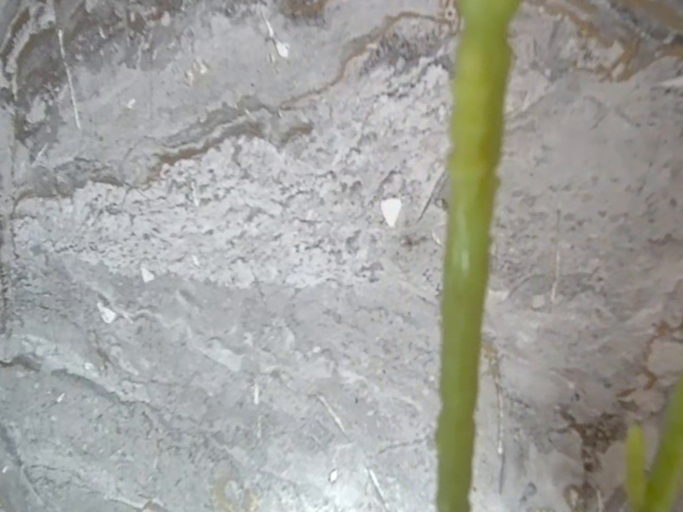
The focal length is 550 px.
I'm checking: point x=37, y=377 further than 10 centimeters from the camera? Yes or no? yes
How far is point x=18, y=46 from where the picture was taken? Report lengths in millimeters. 194 millimeters
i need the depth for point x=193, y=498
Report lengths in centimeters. 16.4 centimeters
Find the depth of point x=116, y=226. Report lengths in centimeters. 17.6 centimeters
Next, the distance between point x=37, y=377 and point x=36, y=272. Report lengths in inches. 1.2 inches
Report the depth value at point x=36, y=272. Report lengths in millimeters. 194 millimeters
